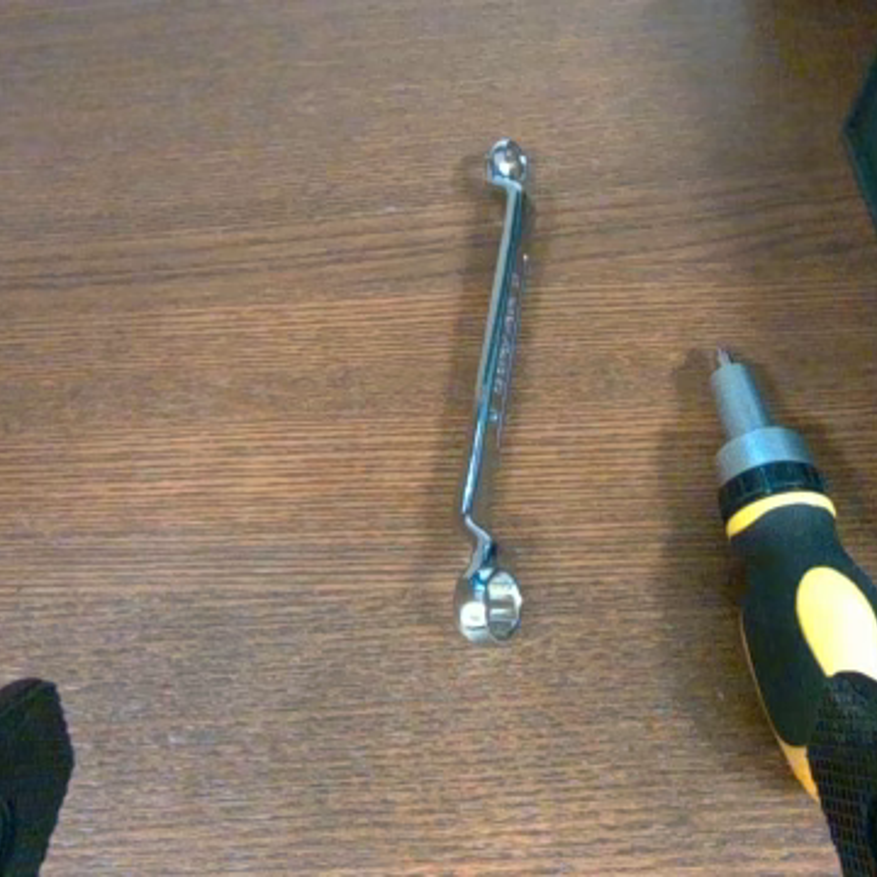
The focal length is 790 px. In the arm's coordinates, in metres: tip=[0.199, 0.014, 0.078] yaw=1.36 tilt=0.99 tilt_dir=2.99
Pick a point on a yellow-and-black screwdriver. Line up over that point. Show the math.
Yellow-and-black screwdriver: at (819, 632)
Spot straight below the gripper: (474, 804)
Offset right in the picture ~ 0.071 m
Offset up in the picture ~ 0.028 m
Picture right, in the arm's axes = (cos(yaw), sin(yaw)) = (cos(1.36), sin(1.36)) = (0.209, 0.978)
Picture up, in the arm's axes = (-sin(yaw), cos(yaw)) = (-0.978, 0.209)
Move = offset right * picture right + offset up * picture up = 0.071 * (0.209, 0.978) + 0.028 * (-0.978, 0.209) = (-0.013, 0.075) m
Goal = tip + move = (0.199, 0.014) + (-0.013, 0.075) = (0.186, 0.089) m
Length of the move = sqrt((-0.013)**2 + 0.075**2) = 0.076 m
Lined up to begin with (within 0.02 m)? 0.076 >= 0.02, so no
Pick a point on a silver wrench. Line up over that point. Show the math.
Silver wrench: at (488, 600)
Spot straight below the gripper: (474, 804)
Offset right in the picture ~ 0.004 m
Offset up in the picture ~ 0.045 m
Picture right, in the arm's axes = (cos(yaw), sin(yaw)) = (cos(1.36), sin(1.36)) = (0.209, 0.978)
Picture up, in the arm's axes = (-sin(yaw), cos(yaw)) = (-0.978, 0.209)
Move = offset right * picture right + offset up * picture up = 0.004 * (0.209, 0.978) + 0.045 * (-0.978, 0.209) = (-0.043, 0.013) m
Goal = tip + move = (0.199, 0.014) + (-0.043, 0.013) = (0.156, 0.027) m
Length of the move = sqrt((-0.043)**2 + 0.013**2) = 0.045 m
Lined up to begin with (within 0.02 m)? 0.045 >= 0.02, so no
